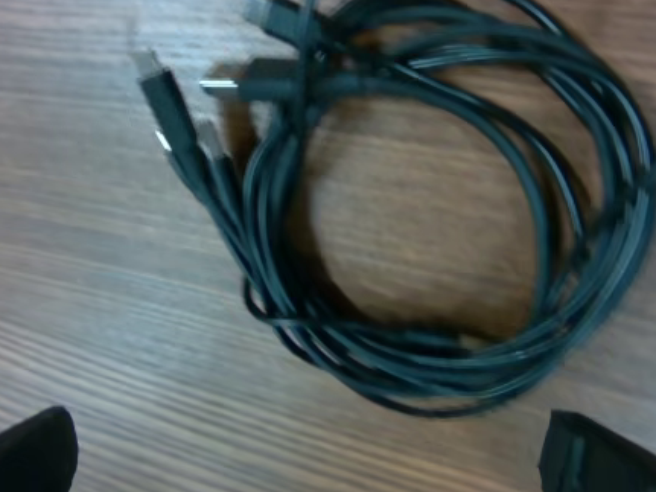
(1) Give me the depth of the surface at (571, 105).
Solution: 5.4 inches
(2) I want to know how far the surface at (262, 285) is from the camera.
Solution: 6.7 inches
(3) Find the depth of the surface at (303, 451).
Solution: 7.7 inches
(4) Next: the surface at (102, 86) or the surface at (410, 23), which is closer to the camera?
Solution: the surface at (410, 23)
